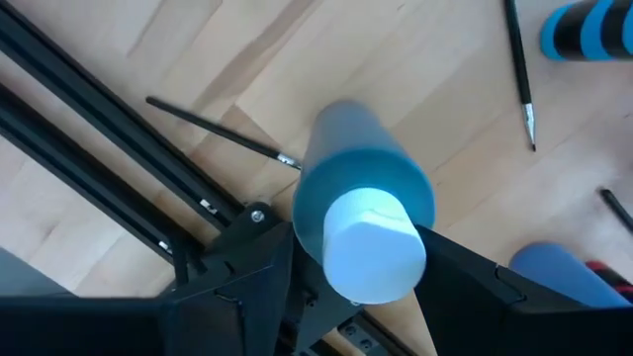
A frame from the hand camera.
wrist image vertical delta from the gripper axis to the white cap at (365, 214) (metres): up by 0.018
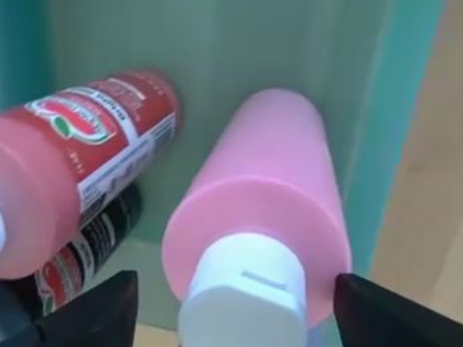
wrist image vertical delta from the gripper axis to the pale pink bottle at (258, 238) (metres): up by 0.015
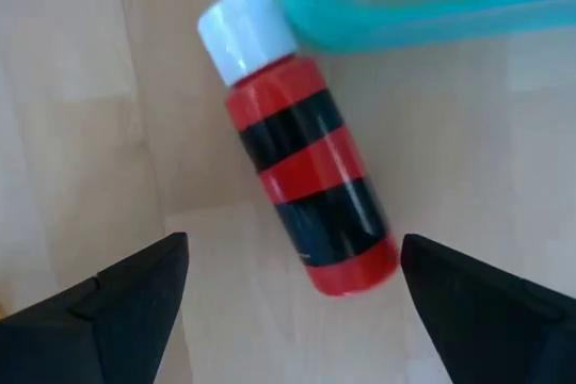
wrist image vertical delta from the gripper axis to the green tray at (438, 22) (metres): up by 0.069
